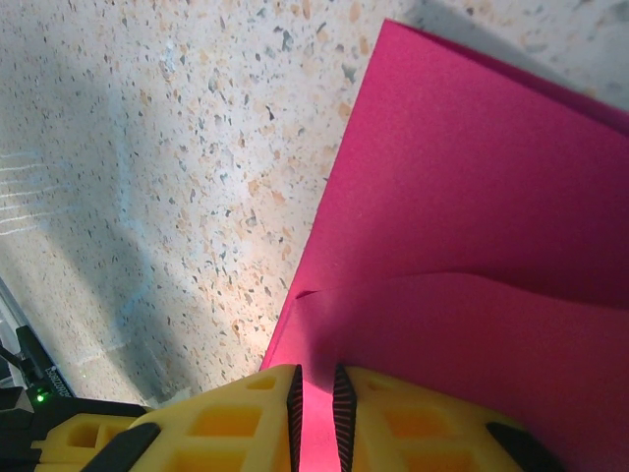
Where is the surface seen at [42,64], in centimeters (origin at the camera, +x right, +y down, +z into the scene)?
(-12.3, -7.9, 17.1)

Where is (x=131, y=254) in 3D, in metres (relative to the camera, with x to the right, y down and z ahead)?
(-0.077, 0.006, 0.160)

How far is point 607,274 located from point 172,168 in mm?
112

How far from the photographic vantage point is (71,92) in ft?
0.519

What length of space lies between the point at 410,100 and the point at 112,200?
13.9 centimetres

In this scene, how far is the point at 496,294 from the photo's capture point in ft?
0.197

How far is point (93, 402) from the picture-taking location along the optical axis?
156 millimetres

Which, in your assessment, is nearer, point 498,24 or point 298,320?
point 498,24

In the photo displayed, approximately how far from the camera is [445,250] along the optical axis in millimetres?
64

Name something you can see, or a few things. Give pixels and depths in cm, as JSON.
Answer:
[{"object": "paper", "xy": [472, 197], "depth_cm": 5.9}]

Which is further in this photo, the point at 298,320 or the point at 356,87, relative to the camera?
the point at 298,320

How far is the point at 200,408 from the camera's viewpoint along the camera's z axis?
0.068 meters

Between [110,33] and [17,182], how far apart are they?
0.653 ft

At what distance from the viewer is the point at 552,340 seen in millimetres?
56

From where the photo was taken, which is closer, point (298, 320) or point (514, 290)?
point (514, 290)

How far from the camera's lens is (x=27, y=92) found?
196 millimetres

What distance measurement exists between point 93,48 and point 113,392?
20.1 centimetres

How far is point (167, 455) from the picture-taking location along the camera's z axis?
0.181 feet
